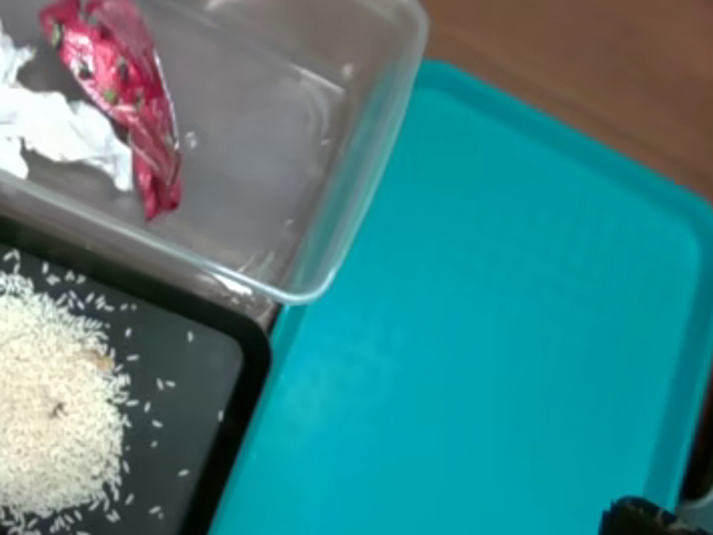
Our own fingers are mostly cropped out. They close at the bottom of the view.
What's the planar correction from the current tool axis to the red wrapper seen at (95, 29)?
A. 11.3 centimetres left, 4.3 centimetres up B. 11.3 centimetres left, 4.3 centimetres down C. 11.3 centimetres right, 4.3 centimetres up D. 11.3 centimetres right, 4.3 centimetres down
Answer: A
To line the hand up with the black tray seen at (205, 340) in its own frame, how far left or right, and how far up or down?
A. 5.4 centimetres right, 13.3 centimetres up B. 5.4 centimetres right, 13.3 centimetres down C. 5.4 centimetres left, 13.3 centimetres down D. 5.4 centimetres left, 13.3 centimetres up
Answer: C
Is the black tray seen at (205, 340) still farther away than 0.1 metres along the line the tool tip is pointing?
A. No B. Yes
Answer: B
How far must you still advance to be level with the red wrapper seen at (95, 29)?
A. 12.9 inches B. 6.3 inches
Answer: A
